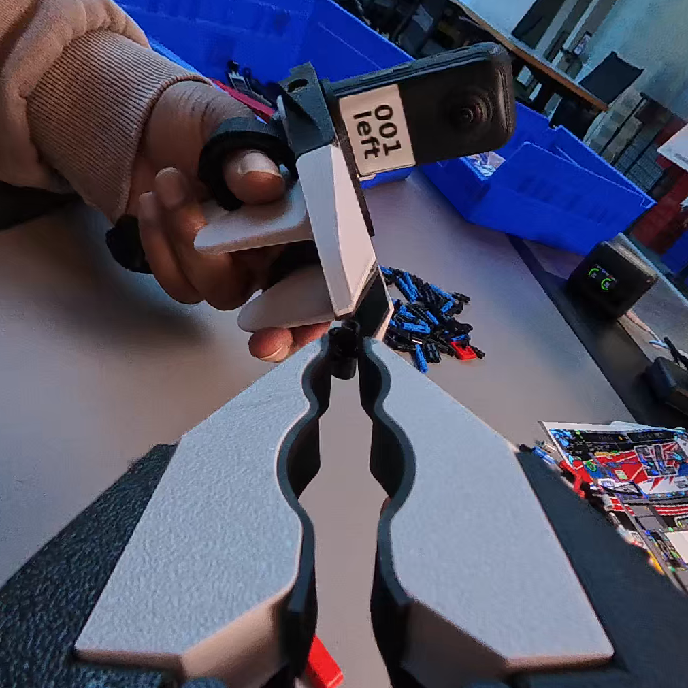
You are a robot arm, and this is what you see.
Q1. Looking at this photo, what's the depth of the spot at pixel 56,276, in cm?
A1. 26.9 cm

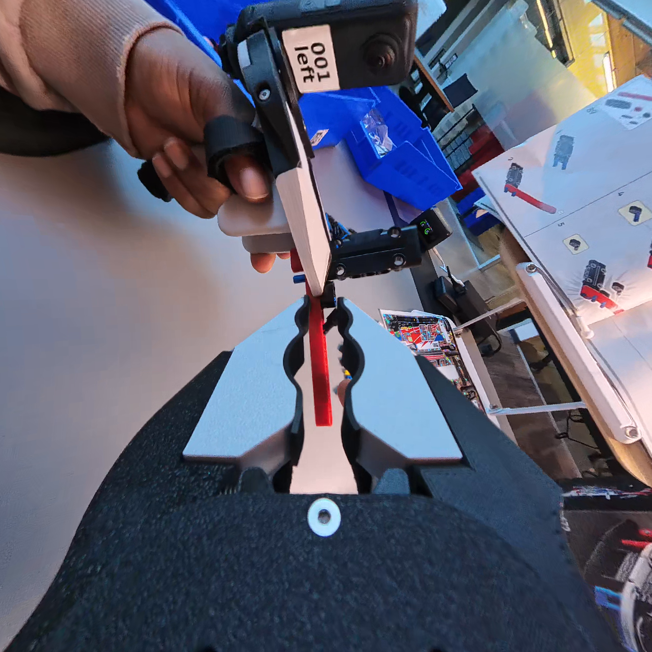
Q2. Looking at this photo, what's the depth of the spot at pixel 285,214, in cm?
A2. 14.2 cm

